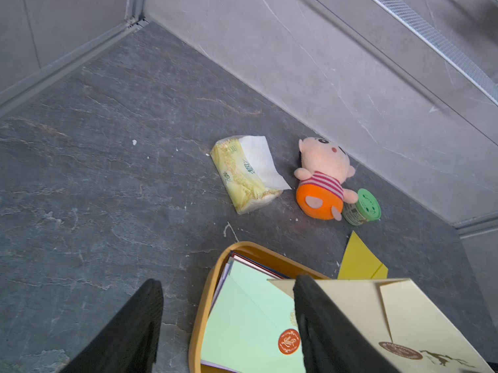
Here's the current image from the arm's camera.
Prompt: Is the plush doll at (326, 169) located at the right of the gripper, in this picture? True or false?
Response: true

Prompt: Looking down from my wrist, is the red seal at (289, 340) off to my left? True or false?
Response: false

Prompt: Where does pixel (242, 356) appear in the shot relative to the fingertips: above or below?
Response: below

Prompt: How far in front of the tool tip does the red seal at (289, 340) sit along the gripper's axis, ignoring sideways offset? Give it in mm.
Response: 93mm

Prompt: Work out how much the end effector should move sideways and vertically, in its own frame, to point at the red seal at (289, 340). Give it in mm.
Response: right: 76mm and down: 220mm

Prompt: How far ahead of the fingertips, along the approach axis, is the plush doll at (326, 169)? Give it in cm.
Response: 33.5cm

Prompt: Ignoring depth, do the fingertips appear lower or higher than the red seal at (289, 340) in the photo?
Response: higher

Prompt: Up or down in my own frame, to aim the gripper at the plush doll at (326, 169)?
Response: down

